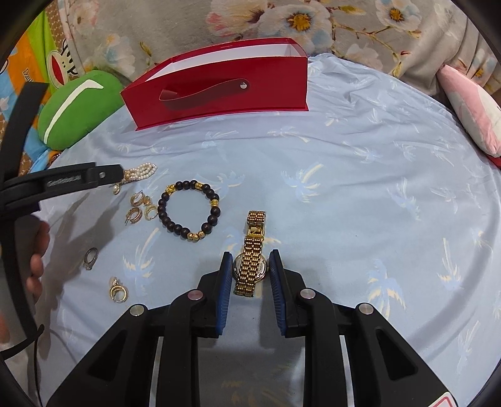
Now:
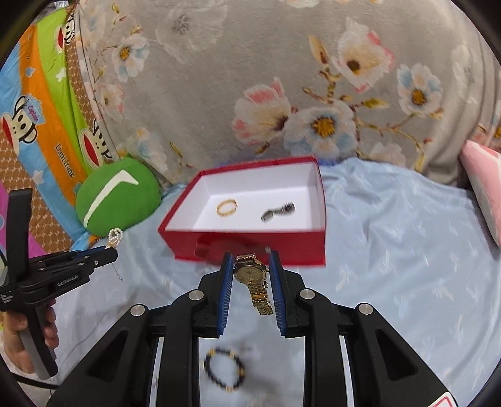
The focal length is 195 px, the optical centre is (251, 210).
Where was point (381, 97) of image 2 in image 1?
[359, 6]
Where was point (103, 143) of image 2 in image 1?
[70, 60]
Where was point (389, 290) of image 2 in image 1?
[385, 134]
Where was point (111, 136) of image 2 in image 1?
[79, 52]
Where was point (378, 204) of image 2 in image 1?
[357, 84]
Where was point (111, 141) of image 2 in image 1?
[78, 58]
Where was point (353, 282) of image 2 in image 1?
[344, 122]
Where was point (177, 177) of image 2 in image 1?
hidden
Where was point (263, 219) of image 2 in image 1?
hidden
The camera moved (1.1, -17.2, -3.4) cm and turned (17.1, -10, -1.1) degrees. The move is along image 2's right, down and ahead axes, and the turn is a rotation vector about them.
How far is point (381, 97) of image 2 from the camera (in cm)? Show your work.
Same point in image 1: (359, 6)
Lens distortion: too large to triangulate
Depth by eye ≈ 35.6 cm
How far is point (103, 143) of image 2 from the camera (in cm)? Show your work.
Same point in image 1: (70, 60)
Lens distortion: too large to triangulate
Depth by eye ≈ 58.7 cm
